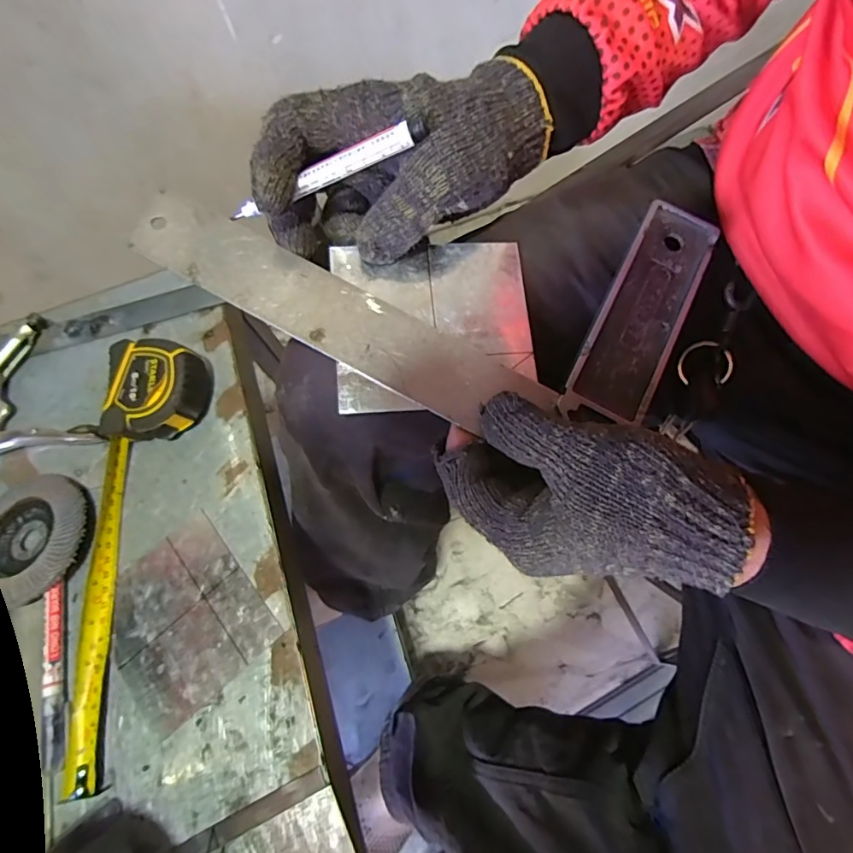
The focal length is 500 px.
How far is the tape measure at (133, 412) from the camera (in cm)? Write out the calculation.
Edges: (166, 340), (84, 797)
Actual size ≈ 31.8 cm
Size in the image = √((166 − 84)² + (797 − 340)²) = 464 px
Depth = focal length × actual size / size in the image = 500 × 31.8 / 464 = 34.3 cm
